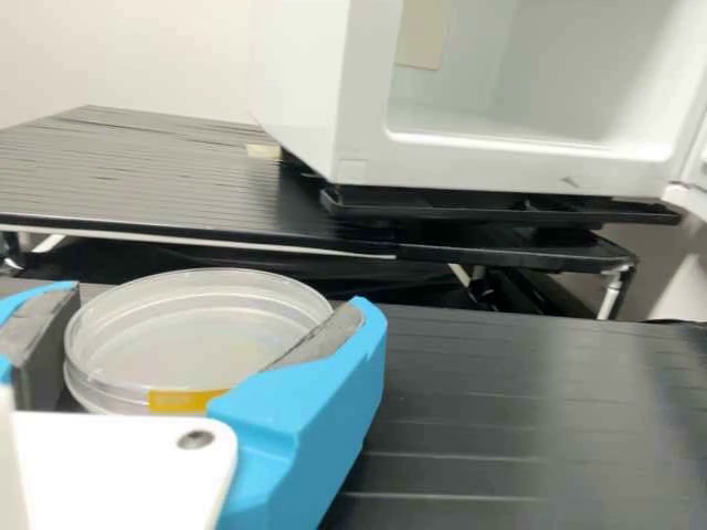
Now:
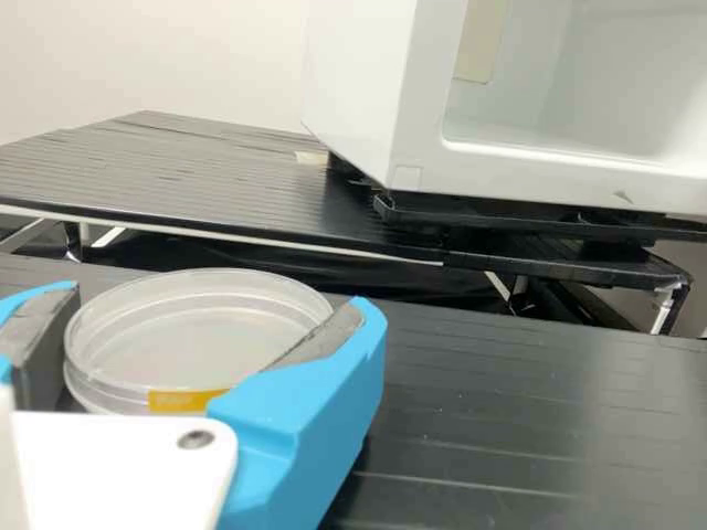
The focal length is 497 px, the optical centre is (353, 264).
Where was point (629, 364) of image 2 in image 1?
[574, 354]
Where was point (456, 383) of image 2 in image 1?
[401, 386]
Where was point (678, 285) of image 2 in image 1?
[625, 267]
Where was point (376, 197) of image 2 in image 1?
[323, 191]
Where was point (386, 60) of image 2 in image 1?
[325, 49]
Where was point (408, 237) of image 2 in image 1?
[358, 232]
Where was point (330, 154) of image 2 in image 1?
[280, 146]
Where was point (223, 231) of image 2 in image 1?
[163, 233]
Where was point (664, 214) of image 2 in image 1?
[610, 198]
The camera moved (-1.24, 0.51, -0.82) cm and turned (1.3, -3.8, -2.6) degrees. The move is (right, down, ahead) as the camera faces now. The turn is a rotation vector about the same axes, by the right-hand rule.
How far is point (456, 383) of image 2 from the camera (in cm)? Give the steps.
Match in image 1: (401, 386)
Lens distortion: small
With the camera's turn undone = (401, 386) rotated by (-1.3, 3.8, 2.6) degrees = (429, 402)
Parallax in x = 429 - 456 = -27 px
Pixels from centre = 429 - 353 = 76 px
Depth = (focal length * move right - pixels from centre * move ahead) / parallax = (497 * (-1.24) - 76 * (-0.82)) / (-27) = (-616.28 - (-62.32)) / (-27) = -553.96 / (-27) = 20.5 cm
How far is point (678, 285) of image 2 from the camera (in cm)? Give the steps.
Match in image 1: (625, 267)
Lens distortion: small
With the camera's turn undone = (625, 267) rotated by (-1.3, 3.8, 2.6) degrees = (669, 292)
Parallax in x = 669 - 678 = -9 px, too small to triangulate
Estimated depth ≈ 39.3 cm
